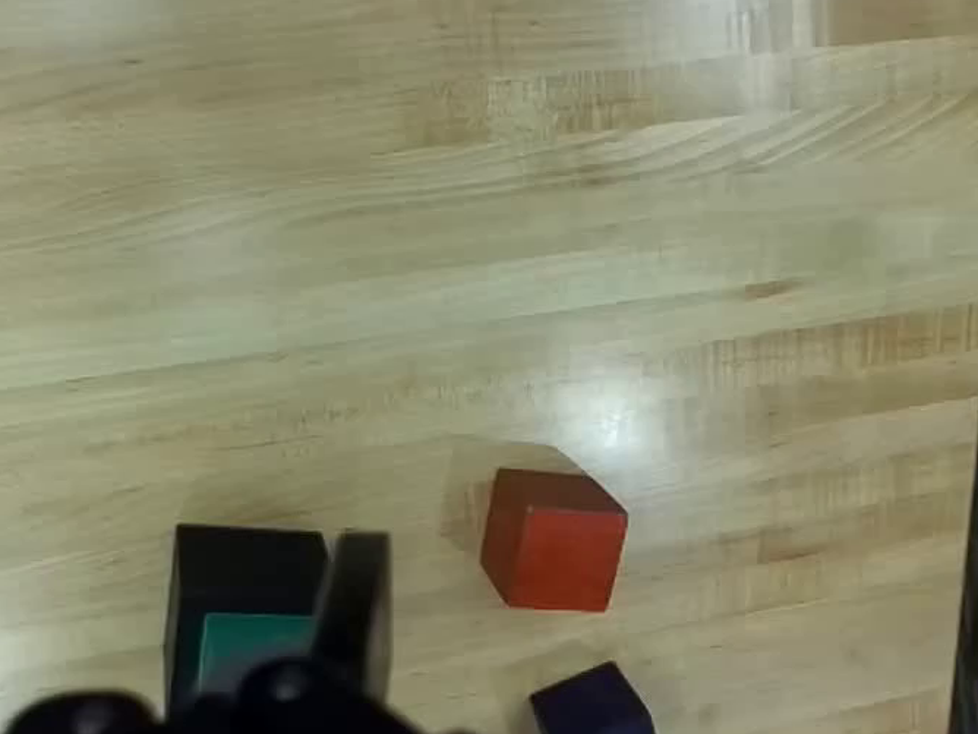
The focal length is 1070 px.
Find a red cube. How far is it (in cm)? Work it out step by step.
Pixel: (555, 517)
Endpoints: (484, 535), (621, 547)
Span in pixels = sqrt((621 - 484)^2 + (547 - 535)^2) = 138 px
Physical span ≈ 6.6 cm
Depth = focal length * physical span / span in pixels = 1070 * 6.6 / 138 = 51.2 cm
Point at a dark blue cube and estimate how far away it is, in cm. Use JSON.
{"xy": [587, 708], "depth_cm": 55.0}
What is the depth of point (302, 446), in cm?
48.7
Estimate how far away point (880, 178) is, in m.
0.52
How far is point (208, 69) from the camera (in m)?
0.42
